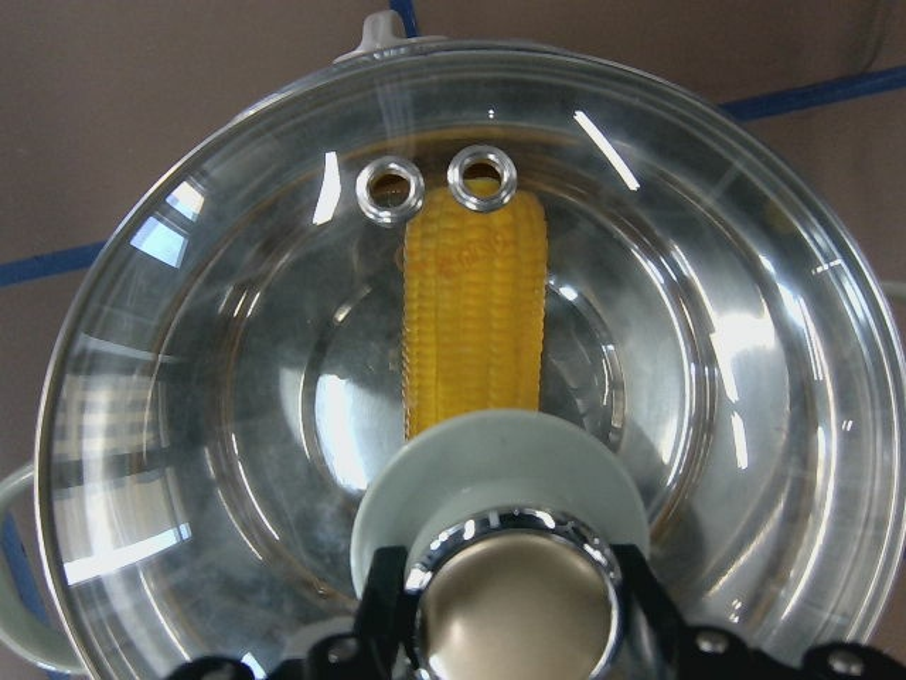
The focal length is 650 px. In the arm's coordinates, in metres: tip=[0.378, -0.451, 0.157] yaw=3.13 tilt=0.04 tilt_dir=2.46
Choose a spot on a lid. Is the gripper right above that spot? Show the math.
Lid: at (221, 421)
Spot straight below the gripper: (505, 581)
Gap right in the picture ≈ -0.092 m
Gap up in the picture ≈ 0.022 m
Picture right, in the arm's axes = (cos(yaw), sin(yaw)) = (cos(3.13), sin(3.13)) = (-1.000, 0.012)
Picture up, in the arm's axes = (-sin(yaw), cos(yaw)) = (-0.012, -1.000)
Move = gap right × picture right + gap up × picture up = -0.092 × (-1.000, 0.012) + 0.022 × (-0.012, -1.000) = (0.092, -0.023) m
Target = tip + move = (0.378, -0.451) + (0.092, -0.023) = (0.470, -0.474) m
Distance to move = √(0.092² + (-0.023)²) = 0.095 m
Lined up (within 0.02 m)? 0.095 ≥ 0.02, so no
